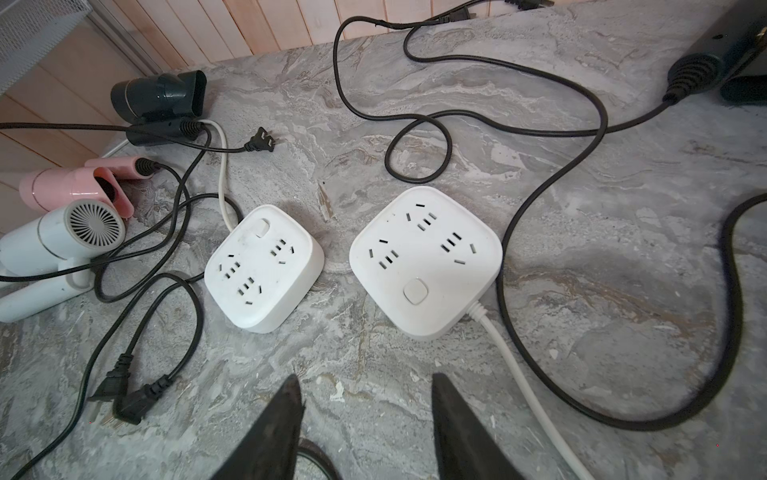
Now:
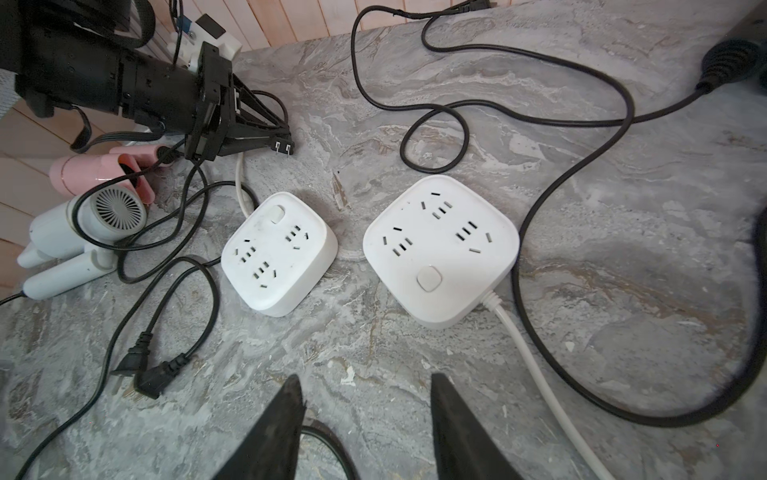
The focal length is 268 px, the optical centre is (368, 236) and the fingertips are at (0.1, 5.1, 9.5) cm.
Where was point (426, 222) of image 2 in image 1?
[412, 233]
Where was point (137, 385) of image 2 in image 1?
[117, 411]
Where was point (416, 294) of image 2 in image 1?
[403, 307]
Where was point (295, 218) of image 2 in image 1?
[280, 231]
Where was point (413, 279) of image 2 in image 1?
[400, 292]
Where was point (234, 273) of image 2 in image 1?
[218, 290]
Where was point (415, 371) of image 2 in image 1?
[404, 384]
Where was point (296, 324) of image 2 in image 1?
[283, 340]
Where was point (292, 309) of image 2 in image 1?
[278, 324]
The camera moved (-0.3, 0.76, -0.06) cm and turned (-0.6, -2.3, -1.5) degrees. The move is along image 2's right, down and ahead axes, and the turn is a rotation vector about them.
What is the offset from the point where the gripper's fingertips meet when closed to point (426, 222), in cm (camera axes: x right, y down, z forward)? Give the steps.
In image 1: (412, 233)
Lens distortion: small
With the camera's turn undone = (412, 233) rotated by (0.6, 2.3, 1.5) degrees = (423, 231)
Parallax in y = 231 - 222 = 9 px, too small to triangulate
Depth by eye: about 21.7 cm
Right of the camera = (x - centre x) * depth / focal length = (426 - 368) * 21.7 / 268 = 4.7 cm
Down from the camera = (y - centre y) * depth / focal length = (222 - 236) * 21.7 / 268 = -1.1 cm
Offset = (right, down, depth) - fingertips = (4.7, -1.1, 21.7) - (0.1, 5.1, 9.5) = (4.6, -6.2, 12.2) cm
Between the fingers? no
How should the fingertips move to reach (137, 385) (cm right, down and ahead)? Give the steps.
In image 1: (117, 411)
Lens distortion: small, but non-square pixels can throw off triangulation
Depth by eye: about 23.9 cm
Right of the camera: about -20.5 cm
Down from the camera: about 12.4 cm
Offset = (right, down, depth) - fingertips = (-20.5, 12.4, 23.9) - (0.1, 5.1, 9.5) = (-20.6, 7.3, 14.4) cm
Between the fingers? no
